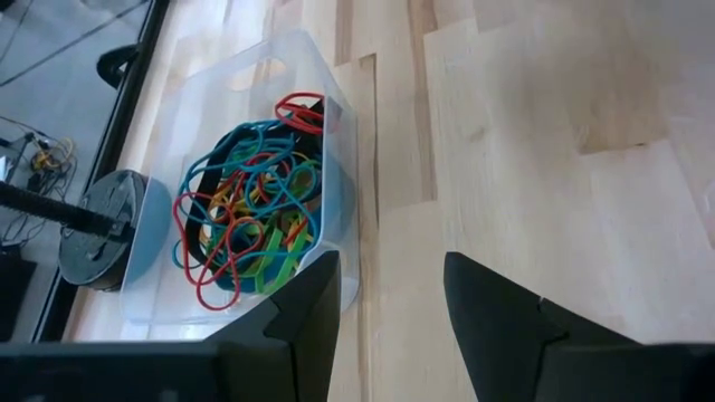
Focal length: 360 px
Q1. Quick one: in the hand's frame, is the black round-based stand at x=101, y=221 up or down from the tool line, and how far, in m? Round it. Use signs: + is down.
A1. 0.09

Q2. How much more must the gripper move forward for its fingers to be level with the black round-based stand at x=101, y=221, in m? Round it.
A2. 0.24

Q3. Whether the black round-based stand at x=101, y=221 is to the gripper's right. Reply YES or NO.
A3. NO.

